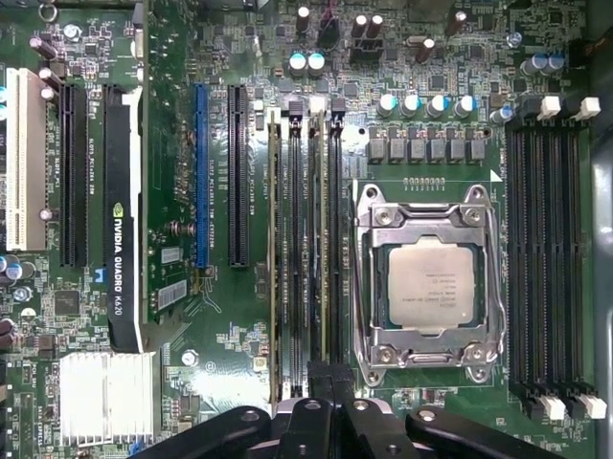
[request] How far does point 465,382 sit from the finned silver heatsink near 106,396?
[reply] about 17.9 centimetres
[request] whether the finned silver heatsink near 106,396 is farther from the viewer than the black graphics card near 123,220
[reply] yep
[request] Tell me: point 383,436 or point 606,171, which is nearer the camera?
[reply] point 383,436
[request] Find out if the silver processor near 436,283 is farther than 26 centimetres from the camera
[reply] nope
[request] Camera distance of point 548,39?
[reply] about 20.2 centimetres
[request] Let me know the depth of point 288,193.
[reply] about 19.3 centimetres
[request] How far does the camera sit from point 226,346?
[reply] about 19.2 centimetres
[request] From this vantage point, how far off is point 602,245?
[reply] about 19.7 centimetres
